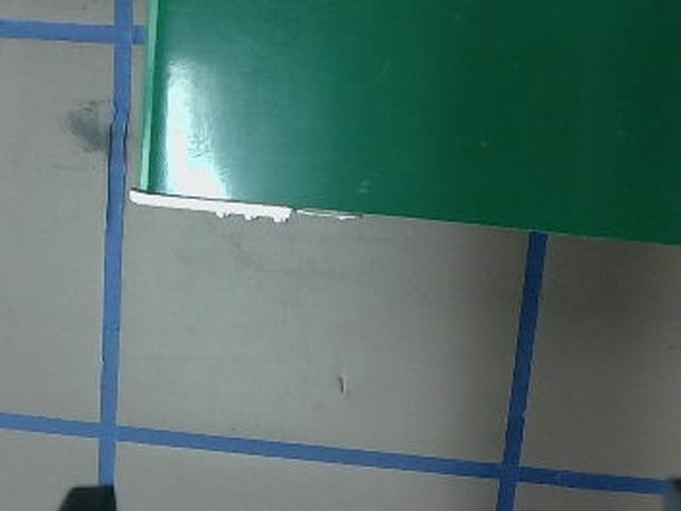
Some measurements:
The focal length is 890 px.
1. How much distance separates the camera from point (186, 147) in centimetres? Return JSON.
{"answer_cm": 43.0}
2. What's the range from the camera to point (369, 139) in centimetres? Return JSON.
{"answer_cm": 42.4}
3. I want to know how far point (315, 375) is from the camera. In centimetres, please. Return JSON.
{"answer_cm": 53.3}
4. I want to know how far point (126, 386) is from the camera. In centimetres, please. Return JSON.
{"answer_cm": 54.0}
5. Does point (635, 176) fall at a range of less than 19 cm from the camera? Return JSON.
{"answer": false}
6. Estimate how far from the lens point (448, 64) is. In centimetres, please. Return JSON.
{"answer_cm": 41.5}
